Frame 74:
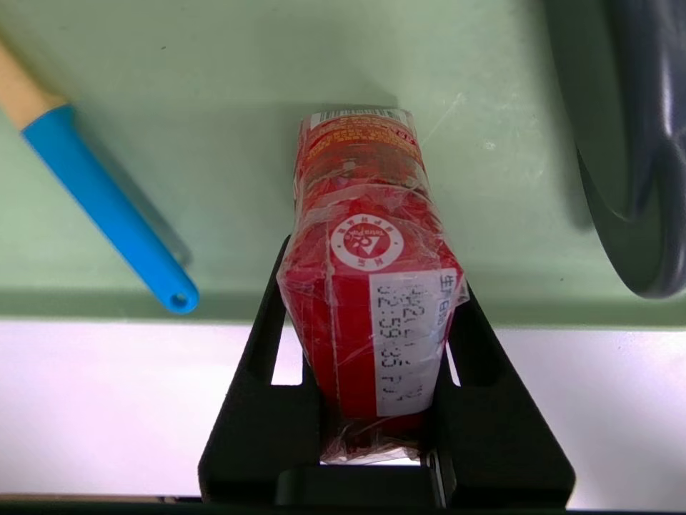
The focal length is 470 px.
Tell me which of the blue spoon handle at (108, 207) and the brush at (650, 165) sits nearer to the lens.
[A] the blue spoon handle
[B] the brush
B

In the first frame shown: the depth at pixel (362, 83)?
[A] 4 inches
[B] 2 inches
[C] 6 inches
C

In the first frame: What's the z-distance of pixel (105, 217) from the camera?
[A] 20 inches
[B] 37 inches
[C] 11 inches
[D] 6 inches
D

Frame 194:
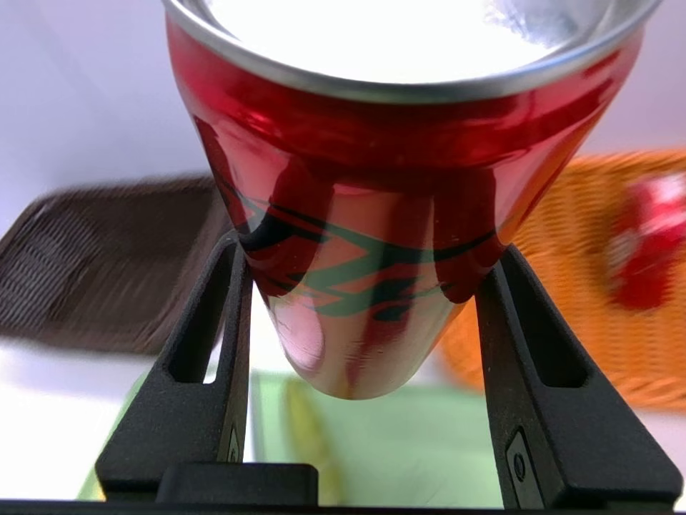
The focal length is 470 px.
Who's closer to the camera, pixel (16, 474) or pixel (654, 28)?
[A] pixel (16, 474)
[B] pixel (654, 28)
B

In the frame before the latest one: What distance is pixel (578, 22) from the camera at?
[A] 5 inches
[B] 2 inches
A

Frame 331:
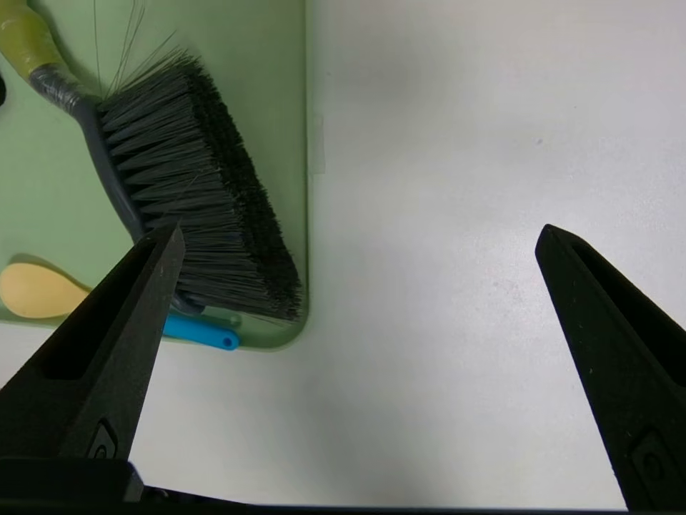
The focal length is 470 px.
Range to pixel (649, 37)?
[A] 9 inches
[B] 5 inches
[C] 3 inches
A

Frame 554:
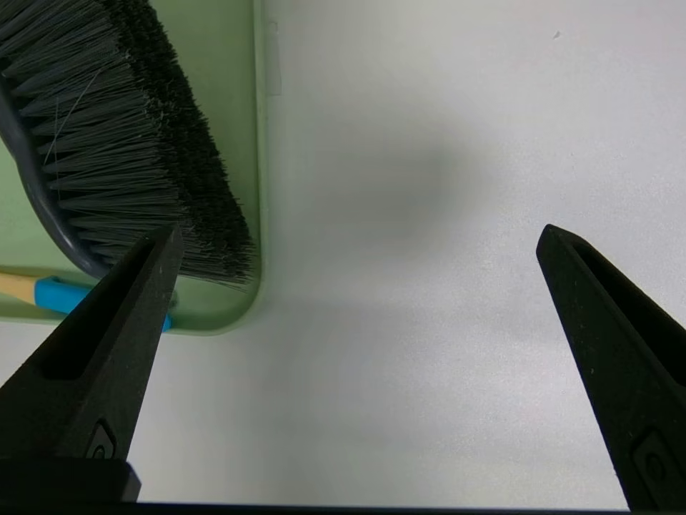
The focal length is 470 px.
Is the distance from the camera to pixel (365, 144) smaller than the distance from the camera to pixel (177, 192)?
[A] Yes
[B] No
B

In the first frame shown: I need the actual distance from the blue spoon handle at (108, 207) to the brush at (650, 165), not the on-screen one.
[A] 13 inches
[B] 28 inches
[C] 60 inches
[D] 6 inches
D

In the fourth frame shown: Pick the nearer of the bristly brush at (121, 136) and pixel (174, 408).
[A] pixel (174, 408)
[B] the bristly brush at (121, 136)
B

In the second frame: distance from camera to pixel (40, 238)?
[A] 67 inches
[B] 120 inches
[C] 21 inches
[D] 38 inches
C

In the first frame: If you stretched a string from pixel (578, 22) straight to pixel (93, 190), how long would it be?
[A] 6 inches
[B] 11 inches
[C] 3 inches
A

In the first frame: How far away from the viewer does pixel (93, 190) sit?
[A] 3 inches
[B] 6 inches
B

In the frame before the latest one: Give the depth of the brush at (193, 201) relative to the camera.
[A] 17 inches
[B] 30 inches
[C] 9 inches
C

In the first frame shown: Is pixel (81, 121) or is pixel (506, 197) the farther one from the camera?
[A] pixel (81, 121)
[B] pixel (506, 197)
B

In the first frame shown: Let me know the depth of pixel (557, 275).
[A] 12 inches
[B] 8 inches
B

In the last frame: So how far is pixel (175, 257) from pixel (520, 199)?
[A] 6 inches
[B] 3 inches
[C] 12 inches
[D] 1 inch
A

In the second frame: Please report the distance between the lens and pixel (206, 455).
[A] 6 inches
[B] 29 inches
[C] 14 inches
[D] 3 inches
D

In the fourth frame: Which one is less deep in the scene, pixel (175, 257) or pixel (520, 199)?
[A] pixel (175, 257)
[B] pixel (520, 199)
A

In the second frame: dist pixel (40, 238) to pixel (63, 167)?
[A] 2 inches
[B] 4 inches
B

